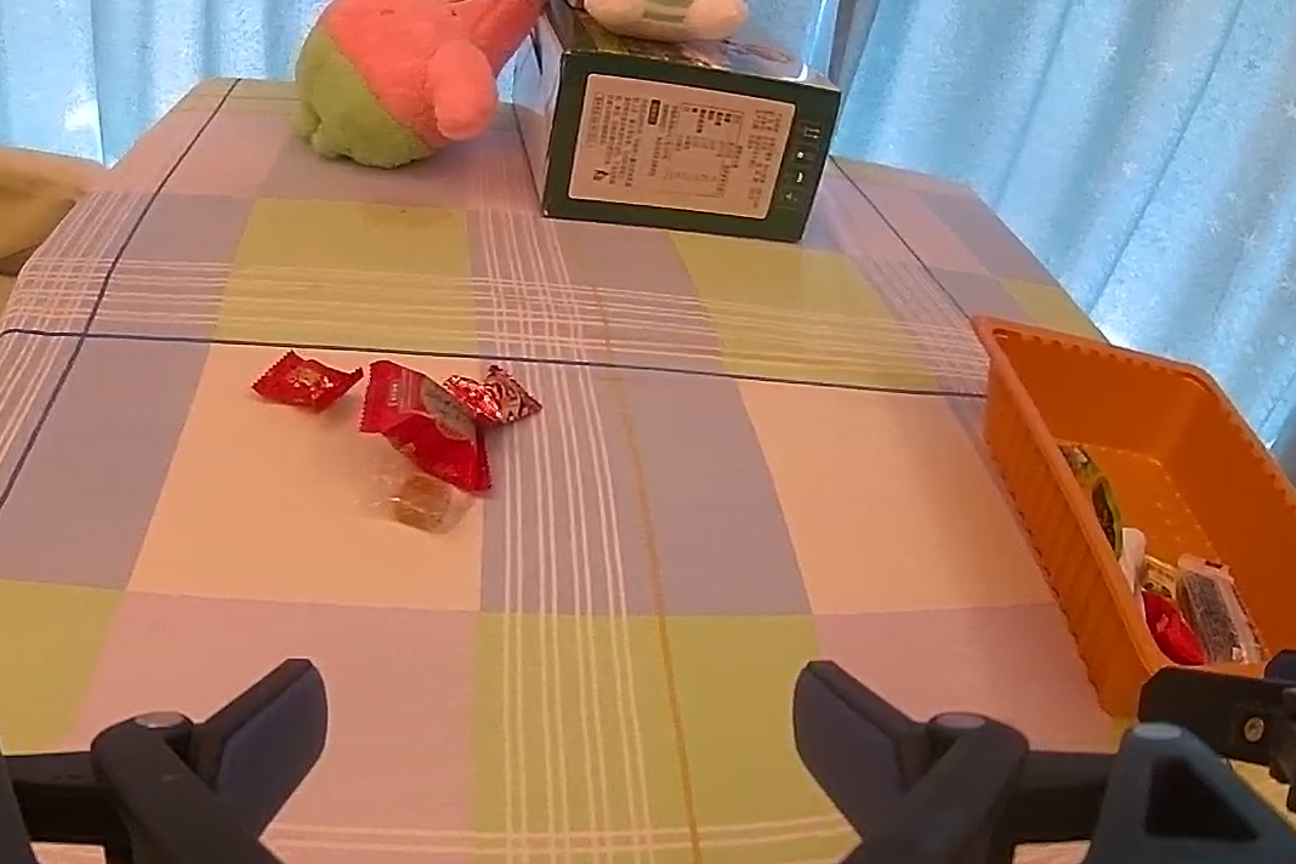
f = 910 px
Longest visible extent of the red candy packet at <407, 408> in cm? Answer in JSON. Answer: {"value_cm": 7}
For a 1.5 cm opening, is the red candy packet at <407, 408> narrow enough? Answer in JSON. Answer: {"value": false}
I'm wondering how far the pink-green plush at <401, 63> is from the red candy packet at <407, 408>. I need it in cm. Answer in JSON. Answer: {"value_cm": 34}
i need the depth for the red candy packet at <407, 408>
I need it in cm. Answer in JSON. Answer: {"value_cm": 40}
Report the depth value at the pink-green plush. I need it in cm. Answer in JSON. Answer: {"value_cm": 60}
